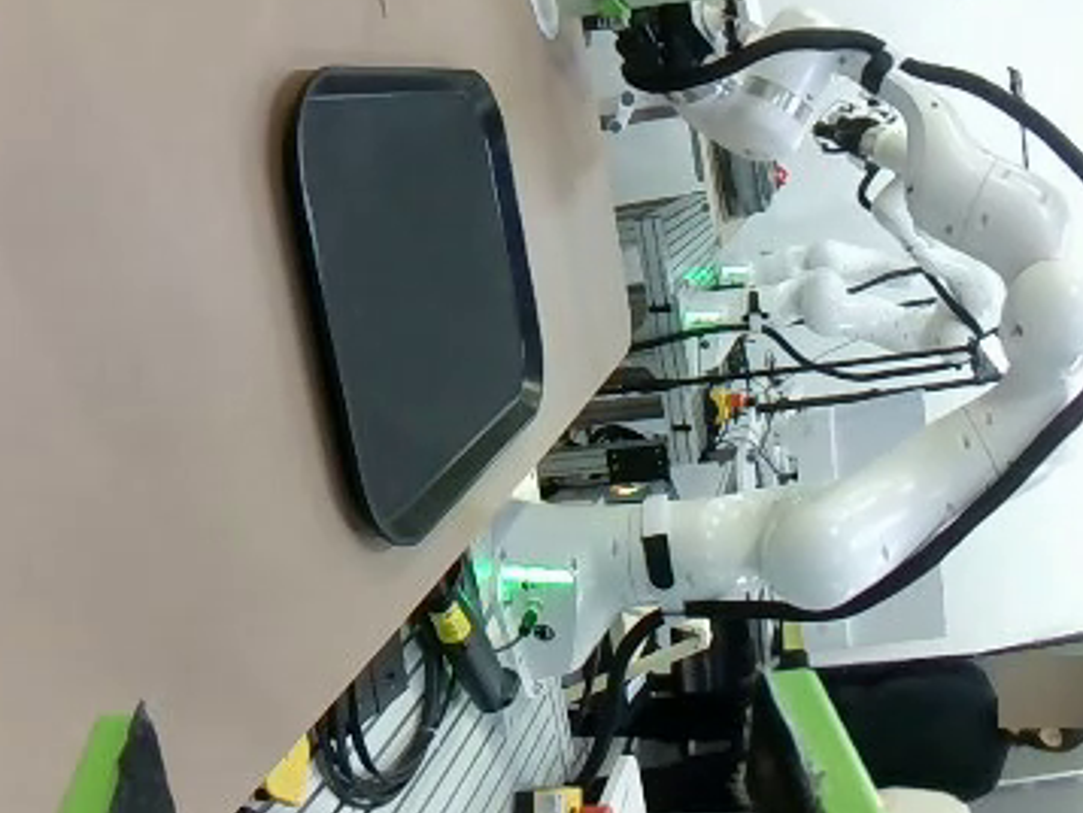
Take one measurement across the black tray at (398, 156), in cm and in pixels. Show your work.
True size ≈ 28.1 cm
Edges: (382, 71), (457, 498)
Apparent size = √((457 - 382)² + (498 - 71)²) = 434 px
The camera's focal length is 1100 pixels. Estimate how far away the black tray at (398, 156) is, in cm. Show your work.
Depth = focal length × true size / apparent size = 1100 × 28.1 / 434 = 71.2 cm
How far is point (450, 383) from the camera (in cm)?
75.8
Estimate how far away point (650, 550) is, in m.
1.040
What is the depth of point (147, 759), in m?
0.125
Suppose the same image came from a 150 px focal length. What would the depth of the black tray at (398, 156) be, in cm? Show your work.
Depth = focal length × true size / apparent size = 150 × 28.1 / 434 = 9.7 cm
